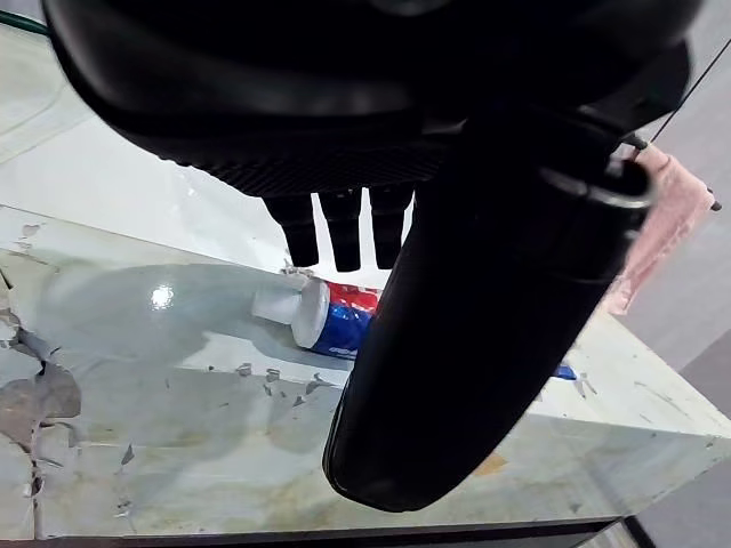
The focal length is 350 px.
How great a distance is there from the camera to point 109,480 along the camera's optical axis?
0.176 m

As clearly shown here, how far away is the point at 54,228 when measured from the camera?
0.542 feet

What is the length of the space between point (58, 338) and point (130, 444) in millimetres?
64

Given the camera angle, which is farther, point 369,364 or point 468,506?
point 468,506

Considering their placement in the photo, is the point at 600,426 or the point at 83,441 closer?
the point at 83,441

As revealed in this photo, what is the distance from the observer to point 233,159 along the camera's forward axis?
65mm

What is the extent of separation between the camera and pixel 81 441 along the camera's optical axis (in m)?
0.160

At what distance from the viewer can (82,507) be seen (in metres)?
0.181

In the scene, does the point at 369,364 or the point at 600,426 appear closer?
the point at 369,364

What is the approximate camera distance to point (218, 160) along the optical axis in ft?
0.213

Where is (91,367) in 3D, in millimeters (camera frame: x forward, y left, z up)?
(143, 117, -32)

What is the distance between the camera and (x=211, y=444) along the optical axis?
183 millimetres

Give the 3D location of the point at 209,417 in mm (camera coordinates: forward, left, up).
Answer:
(172, 84, -63)

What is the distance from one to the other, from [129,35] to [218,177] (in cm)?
2.9

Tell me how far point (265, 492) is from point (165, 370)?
4.41 inches

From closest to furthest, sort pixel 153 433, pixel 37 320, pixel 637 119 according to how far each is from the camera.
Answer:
pixel 637 119 < pixel 37 320 < pixel 153 433

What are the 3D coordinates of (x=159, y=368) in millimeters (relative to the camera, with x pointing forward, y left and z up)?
(150, 95, -34)

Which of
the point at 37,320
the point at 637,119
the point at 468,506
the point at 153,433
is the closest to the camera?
the point at 637,119

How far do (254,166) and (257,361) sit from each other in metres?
0.122

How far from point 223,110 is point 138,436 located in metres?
0.174

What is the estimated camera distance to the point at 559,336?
62 mm

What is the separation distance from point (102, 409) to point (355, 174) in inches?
6.38

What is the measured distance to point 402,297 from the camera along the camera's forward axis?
0.063 m
